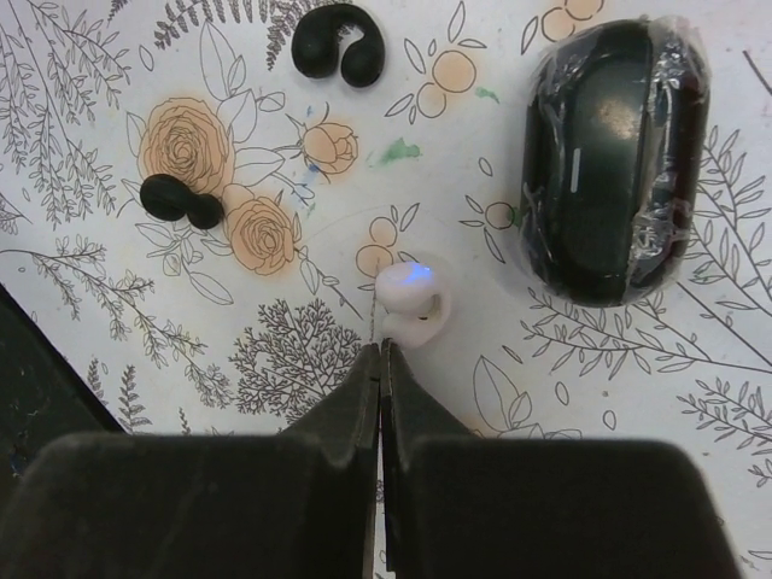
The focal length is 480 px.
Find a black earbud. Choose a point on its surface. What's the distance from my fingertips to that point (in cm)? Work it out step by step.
Where the fingertips would meet: pixel (382, 355), depth ≈ 14.9 cm
Black earbud: pixel (315, 41), depth ≈ 13.4 cm
Ahead = object depth - fingertip depth = 13.4 - 14.9 = -1.5 cm
Right of the fingertips ≈ -1.9 cm
Down from the fingertips ≈ -9.1 cm
Straight-line distance = √(ahead² + right² + down²) = √((-1.5)² + (-1.9)² + (-9.1)²) = 9.4 cm
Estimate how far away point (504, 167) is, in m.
0.136
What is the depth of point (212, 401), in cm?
18.8
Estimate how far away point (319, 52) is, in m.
0.135
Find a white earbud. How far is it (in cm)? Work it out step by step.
Pixel: (411, 290)
Edges: (405, 263), (423, 344)
Apparent size = √((423 - 405)² + (344 - 263)²) = 83 px
Actual size ≈ 2.6 cm
Distance from the camera = focal length × actual size / apparent size = 480 × 2.6 / 83 = 15.0 cm
